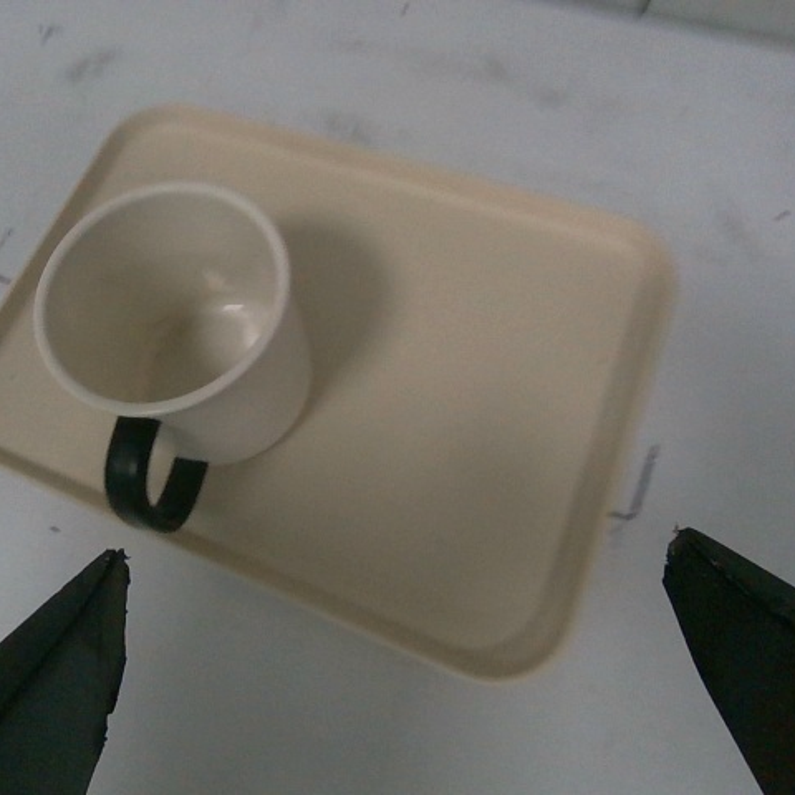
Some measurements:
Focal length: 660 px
Question: Moving the mug away from the photo's centre by pushing: which side is the pusher on, left or right?
Answer: Right.

Question: Should a rope on the mug be pulled leftwards to centre it in the frame?
Answer: No.

Question: If you crop this photo from the bottom edge upward, is the handle the last of the two to be cut away, compared with the mug?
Answer: No.

Question: Which of the handle or the mug survives longer if the picture is cropped downward from its top?
Answer: The handle.

